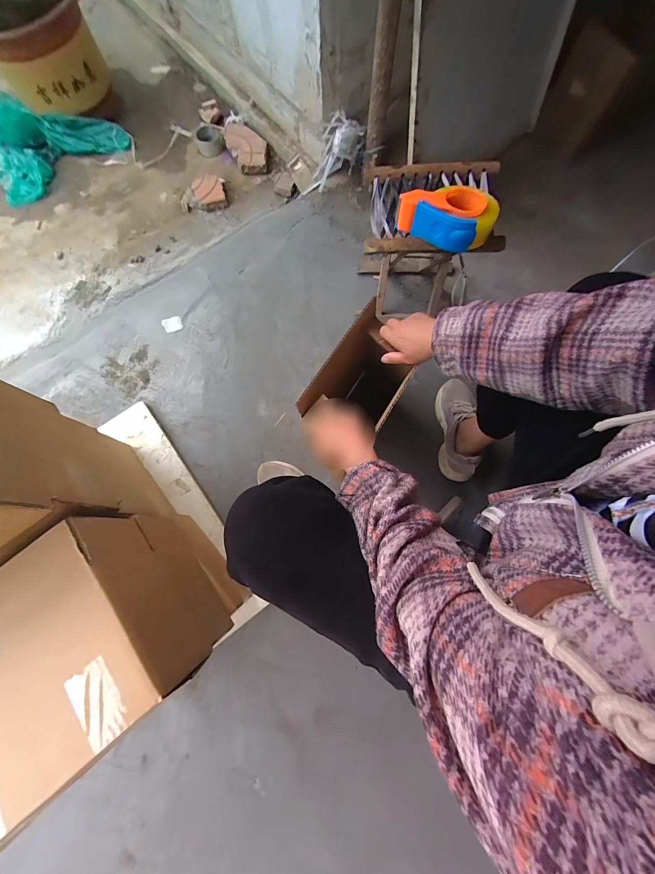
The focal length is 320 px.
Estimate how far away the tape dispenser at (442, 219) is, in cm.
60.8
